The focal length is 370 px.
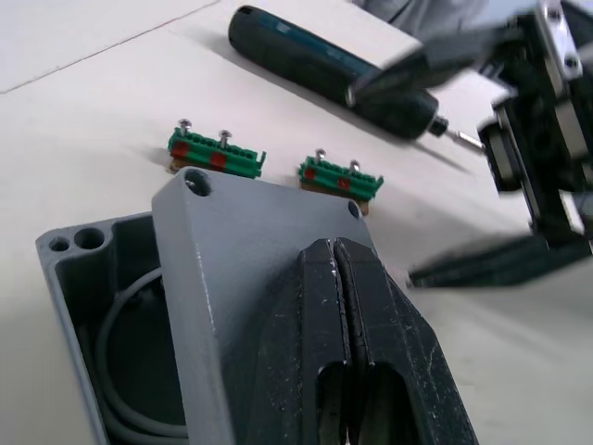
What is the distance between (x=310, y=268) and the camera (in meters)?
0.081

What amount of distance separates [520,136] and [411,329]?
5.45 inches

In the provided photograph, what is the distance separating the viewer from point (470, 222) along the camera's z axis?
0.261 metres

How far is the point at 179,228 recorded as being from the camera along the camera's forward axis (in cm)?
9.0

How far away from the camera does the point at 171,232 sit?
9.2 centimetres

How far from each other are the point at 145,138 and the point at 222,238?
132 mm

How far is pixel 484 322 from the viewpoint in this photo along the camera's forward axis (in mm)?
200

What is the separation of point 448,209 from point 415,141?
7.8cm

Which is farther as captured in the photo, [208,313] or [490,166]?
[490,166]

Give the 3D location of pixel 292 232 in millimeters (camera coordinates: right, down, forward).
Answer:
(-1, 3, 110)

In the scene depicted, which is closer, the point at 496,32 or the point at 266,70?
the point at 496,32

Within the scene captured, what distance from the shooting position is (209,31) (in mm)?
299

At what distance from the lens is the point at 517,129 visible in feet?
0.534

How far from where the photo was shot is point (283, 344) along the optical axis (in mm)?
62

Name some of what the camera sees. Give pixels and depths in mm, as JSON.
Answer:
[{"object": "box", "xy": [93, 314], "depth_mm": 123}]

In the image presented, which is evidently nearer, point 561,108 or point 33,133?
point 561,108

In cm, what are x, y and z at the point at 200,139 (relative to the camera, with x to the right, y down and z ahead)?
(-4.9, -4.3, 19.1)
